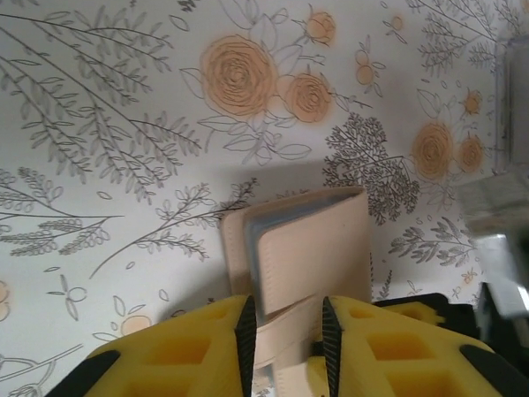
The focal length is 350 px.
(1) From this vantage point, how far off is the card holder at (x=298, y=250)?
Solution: Somewhere near 15.7 cm.
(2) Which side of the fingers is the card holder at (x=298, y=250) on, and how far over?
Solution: About 0.5 cm right, I think.
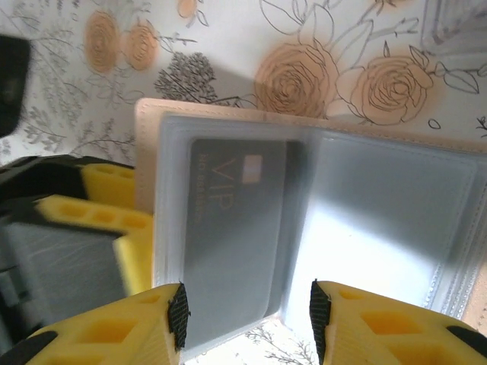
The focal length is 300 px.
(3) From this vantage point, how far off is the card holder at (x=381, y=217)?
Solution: Somewhere near 12.3 cm.
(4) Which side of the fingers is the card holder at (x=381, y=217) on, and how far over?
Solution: About 5.6 cm right, I think.
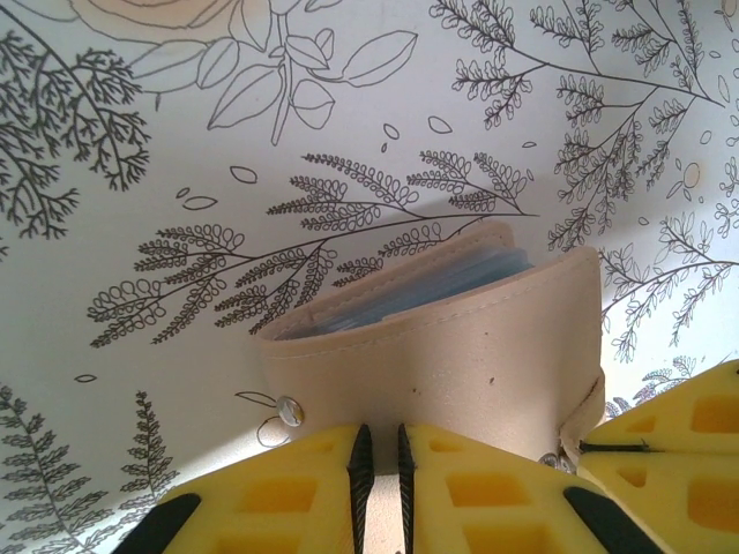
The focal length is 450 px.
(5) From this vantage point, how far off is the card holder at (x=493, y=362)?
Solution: Somewhere near 9.4 cm.
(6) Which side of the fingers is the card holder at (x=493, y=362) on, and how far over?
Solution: About 2.3 cm right, I think.
